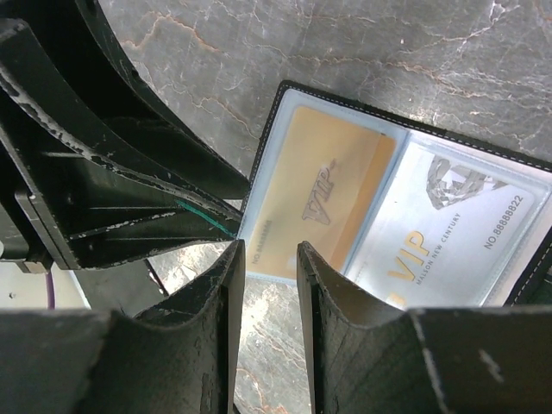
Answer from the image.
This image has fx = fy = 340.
Is the statement 'the pale credit card at 447,226 is to the left of the gripper, as the camera sees it' false or true?
false
Would shifting the gripper slightly leftward, as seen by the camera, bring it nearer to the pale credit card at 447,226?
no
